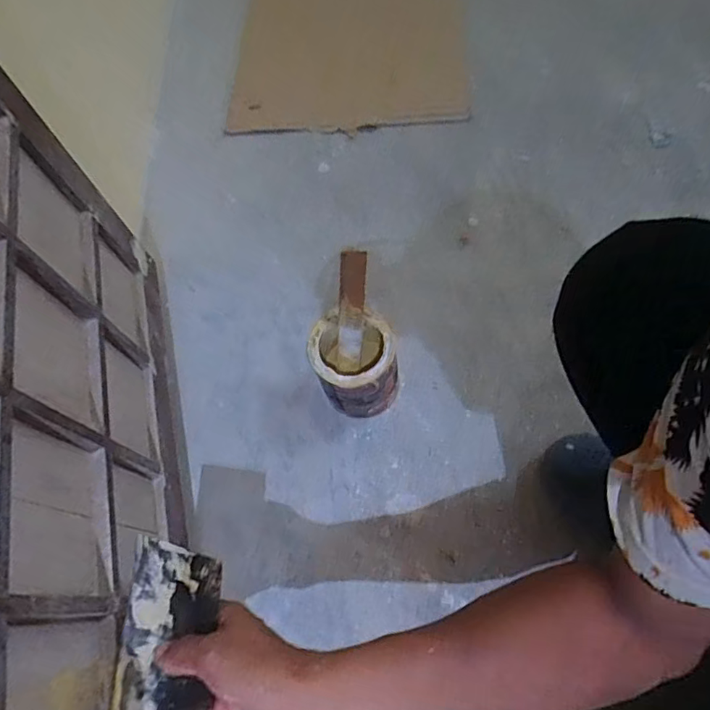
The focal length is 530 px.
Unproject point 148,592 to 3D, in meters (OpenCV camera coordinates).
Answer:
(-0.164, 0.189, 0.424)

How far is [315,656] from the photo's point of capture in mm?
372

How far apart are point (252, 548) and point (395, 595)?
185mm

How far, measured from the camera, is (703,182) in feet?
2.94

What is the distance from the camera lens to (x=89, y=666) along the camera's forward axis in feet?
1.36

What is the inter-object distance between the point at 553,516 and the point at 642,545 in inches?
12.50

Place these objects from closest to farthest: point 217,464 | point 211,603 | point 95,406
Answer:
point 211,603 < point 95,406 < point 217,464

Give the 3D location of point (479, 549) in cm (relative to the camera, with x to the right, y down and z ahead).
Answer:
(14.9, 23.4, 64.3)

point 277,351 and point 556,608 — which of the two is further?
point 277,351

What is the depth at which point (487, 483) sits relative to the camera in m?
0.67

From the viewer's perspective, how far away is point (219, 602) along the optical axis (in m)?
0.40

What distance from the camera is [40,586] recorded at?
38.8 centimetres

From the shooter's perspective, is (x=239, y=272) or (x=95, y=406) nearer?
(x=95, y=406)

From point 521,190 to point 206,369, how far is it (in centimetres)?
56.6

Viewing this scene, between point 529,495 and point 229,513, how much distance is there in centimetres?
37.4

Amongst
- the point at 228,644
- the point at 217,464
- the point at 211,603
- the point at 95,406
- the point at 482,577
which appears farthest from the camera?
the point at 217,464

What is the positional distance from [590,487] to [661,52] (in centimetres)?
69.0

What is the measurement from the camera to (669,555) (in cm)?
30.6

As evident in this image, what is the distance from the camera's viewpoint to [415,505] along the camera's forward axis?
0.67m

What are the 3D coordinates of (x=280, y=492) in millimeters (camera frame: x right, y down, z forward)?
(-97, 178, 694)

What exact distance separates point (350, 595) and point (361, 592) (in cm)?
1.3

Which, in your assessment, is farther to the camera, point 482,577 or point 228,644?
point 482,577

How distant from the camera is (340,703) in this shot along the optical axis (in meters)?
0.35
